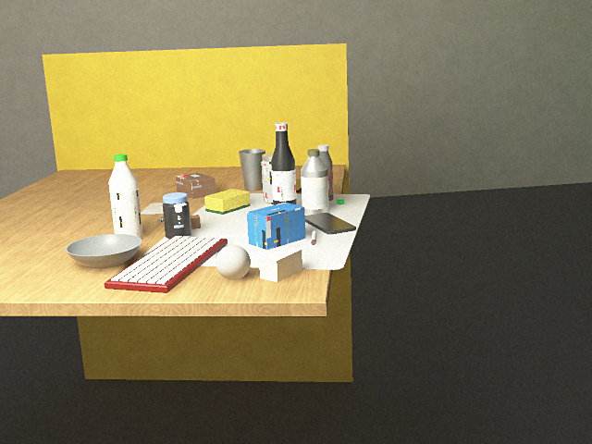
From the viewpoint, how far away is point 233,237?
1614 millimetres

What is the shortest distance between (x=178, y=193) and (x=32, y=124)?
367.8cm

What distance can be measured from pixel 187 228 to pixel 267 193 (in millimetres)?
345

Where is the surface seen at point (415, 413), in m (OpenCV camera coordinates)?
(0.408, 0.653, 2.389)

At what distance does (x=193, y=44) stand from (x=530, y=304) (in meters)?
2.92

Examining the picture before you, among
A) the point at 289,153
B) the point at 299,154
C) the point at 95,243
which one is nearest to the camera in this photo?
the point at 95,243

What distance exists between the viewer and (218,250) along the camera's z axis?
1.51 metres

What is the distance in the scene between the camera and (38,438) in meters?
2.33

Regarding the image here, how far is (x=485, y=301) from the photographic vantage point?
10.867 feet

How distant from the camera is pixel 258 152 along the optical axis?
6.845 feet

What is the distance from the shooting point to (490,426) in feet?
7.53

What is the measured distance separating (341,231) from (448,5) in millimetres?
3895

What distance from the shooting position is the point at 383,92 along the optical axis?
16.862ft

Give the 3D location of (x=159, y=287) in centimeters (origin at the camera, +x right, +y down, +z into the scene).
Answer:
(-25.0, 12.0, 128.7)

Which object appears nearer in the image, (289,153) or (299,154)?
(289,153)

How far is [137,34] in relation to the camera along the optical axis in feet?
15.80

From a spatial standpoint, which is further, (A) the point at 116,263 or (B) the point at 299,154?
(B) the point at 299,154
